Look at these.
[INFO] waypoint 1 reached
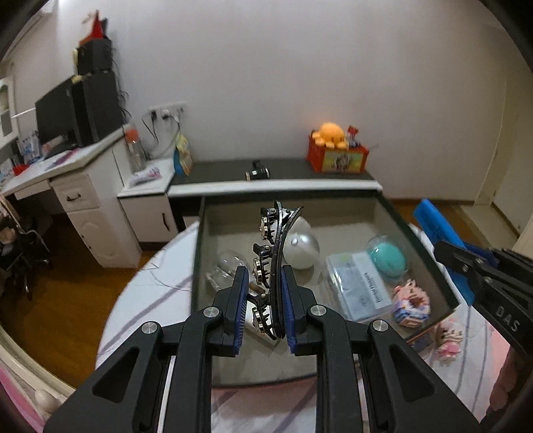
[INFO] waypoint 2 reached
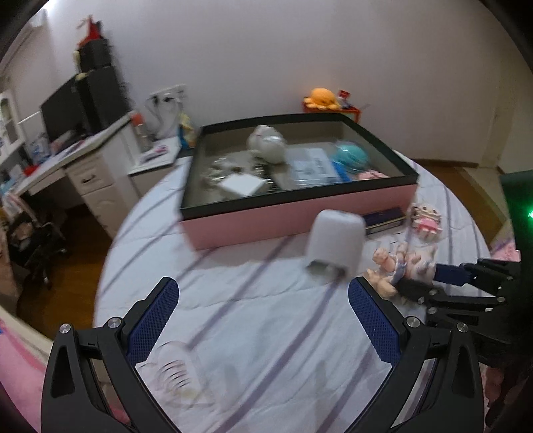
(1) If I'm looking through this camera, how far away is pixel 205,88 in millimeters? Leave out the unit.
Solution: 1051
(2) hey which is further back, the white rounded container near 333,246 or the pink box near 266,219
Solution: pink box
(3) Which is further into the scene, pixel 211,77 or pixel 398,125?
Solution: pixel 398,125
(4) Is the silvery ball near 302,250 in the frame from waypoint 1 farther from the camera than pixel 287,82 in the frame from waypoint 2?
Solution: no
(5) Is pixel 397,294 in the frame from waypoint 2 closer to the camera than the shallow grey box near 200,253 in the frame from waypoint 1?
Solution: yes
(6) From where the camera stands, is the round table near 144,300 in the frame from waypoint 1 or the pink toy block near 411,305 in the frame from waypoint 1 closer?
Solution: pink toy block
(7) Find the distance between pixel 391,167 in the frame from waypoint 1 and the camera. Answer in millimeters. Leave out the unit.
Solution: 1375
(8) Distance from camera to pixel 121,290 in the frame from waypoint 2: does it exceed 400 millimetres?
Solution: no
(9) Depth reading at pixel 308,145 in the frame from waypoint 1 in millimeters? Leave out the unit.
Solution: 1227
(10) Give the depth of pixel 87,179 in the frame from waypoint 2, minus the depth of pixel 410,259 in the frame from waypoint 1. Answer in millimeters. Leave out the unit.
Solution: 561
